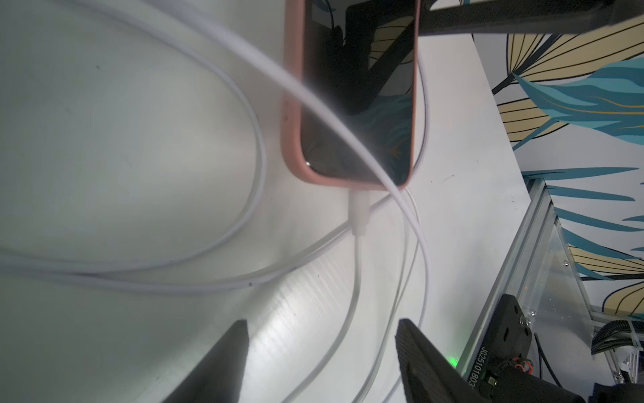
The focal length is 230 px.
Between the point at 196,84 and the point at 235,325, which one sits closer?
the point at 235,325

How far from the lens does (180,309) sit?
0.111 m

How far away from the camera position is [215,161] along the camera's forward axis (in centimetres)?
12.5

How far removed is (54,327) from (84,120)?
8.2 centimetres

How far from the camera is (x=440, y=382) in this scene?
62mm

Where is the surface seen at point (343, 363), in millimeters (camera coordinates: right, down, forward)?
(16, 105, 154)

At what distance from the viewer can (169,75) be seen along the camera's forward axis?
0.118 metres

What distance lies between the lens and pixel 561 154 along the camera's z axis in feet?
1.101

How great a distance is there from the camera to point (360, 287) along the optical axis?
16.7 centimetres

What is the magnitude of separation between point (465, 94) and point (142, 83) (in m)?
0.311

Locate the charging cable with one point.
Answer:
(357, 272)

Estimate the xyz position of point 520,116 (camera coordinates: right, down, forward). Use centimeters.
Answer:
(30.6, -12.0, 34.5)

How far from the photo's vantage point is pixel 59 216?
0.093 meters

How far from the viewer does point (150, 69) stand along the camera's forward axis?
114mm

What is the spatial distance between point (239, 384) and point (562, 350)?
1.596 feet

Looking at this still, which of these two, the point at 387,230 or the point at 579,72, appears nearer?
the point at 387,230

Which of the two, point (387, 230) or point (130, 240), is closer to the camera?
point (130, 240)

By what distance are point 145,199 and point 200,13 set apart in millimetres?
102
